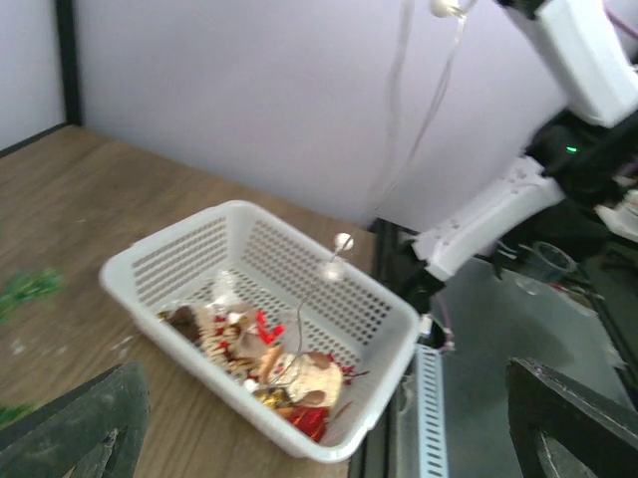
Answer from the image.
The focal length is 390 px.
camera-to-basket located at 160,261 distance:
519mm.
pixel 500,156 observed depth:
789mm.
shallower of pixel 312,356 and pixel 347,128:
Pixel 312,356.
farther from lens, pixel 366,354 or pixel 588,255:
Pixel 588,255.
